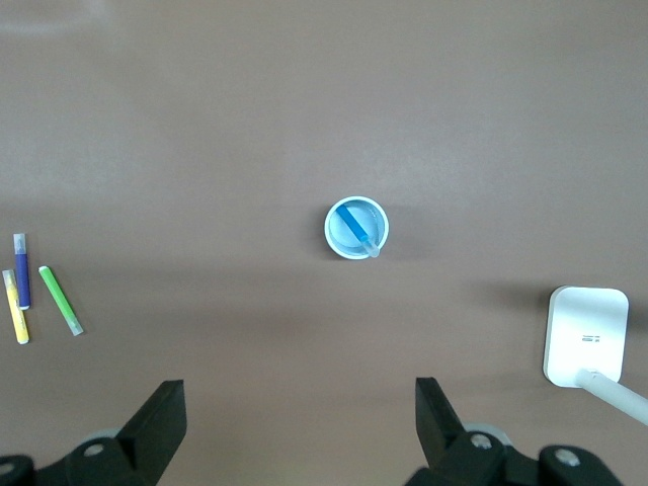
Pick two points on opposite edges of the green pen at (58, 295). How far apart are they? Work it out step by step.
Real size ~ 13.0 cm
Opposite edges: (42, 266), (79, 333)
Apparent size = sqrt((79 - 42)**2 + (333 - 266)**2) = 77 px
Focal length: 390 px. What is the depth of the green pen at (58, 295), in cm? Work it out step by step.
Distance from the camera = focal length * real size / apparent size = 390 * 13.0 / 77 = 65.8 cm
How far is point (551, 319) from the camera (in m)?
0.642
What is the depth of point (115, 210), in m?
0.664
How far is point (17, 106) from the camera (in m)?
0.654
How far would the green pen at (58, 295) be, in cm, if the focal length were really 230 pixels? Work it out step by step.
Distance from the camera = focal length * real size / apparent size = 230 * 13.0 / 77 = 38.8 cm
